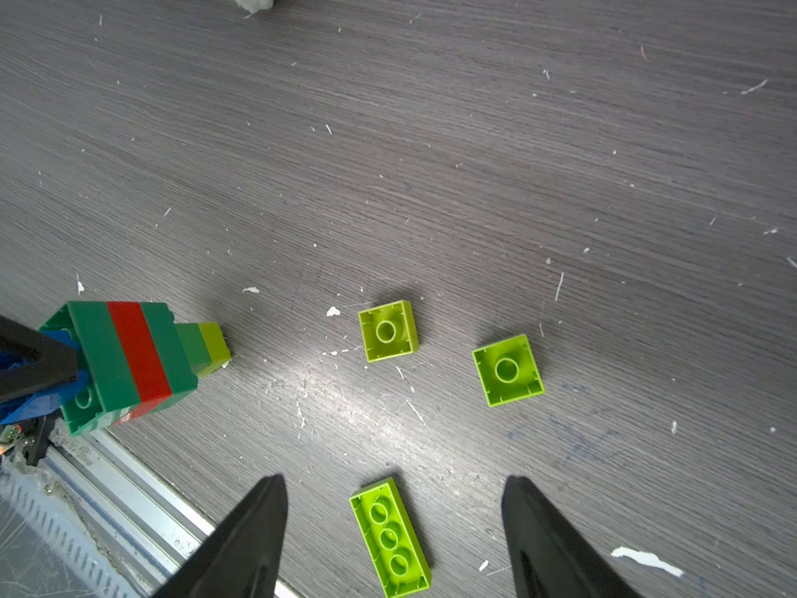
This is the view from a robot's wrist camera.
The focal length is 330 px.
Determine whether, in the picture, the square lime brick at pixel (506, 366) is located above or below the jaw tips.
Above
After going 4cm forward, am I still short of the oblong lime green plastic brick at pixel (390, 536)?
Yes
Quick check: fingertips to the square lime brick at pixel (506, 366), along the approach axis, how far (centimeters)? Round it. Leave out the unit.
10
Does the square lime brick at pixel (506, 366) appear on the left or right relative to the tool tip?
right
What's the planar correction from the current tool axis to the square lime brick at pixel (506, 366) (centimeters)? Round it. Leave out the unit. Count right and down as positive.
(6, 3)
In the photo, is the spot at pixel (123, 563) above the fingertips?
No
